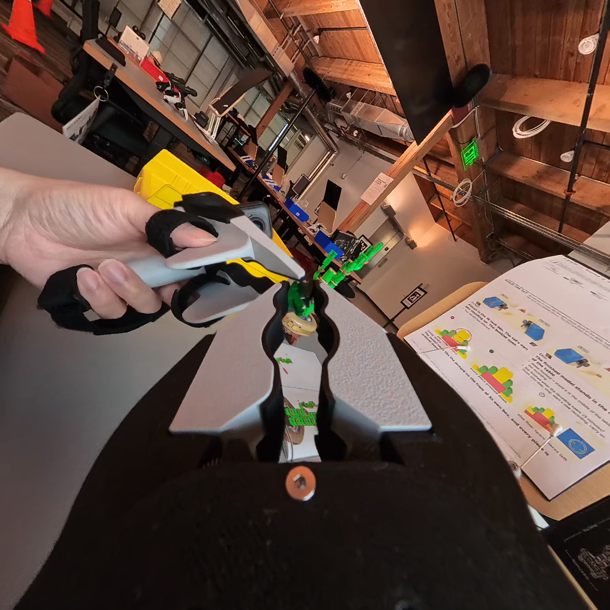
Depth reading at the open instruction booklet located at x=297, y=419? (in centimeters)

About 32.2 centimeters.

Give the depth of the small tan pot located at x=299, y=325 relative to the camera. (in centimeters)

Estimated at 45.7 centimeters.

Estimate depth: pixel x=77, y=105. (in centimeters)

Pixel x=77, y=105 sits about 142.8 centimeters away.

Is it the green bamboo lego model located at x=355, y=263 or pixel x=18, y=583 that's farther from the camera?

The green bamboo lego model located at x=355, y=263, it's more distant.

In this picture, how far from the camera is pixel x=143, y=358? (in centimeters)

It's 24.5 centimeters away.

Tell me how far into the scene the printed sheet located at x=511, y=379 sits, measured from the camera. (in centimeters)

41.3 centimeters, roughly.

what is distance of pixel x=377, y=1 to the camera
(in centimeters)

It's 217.4 centimeters away.

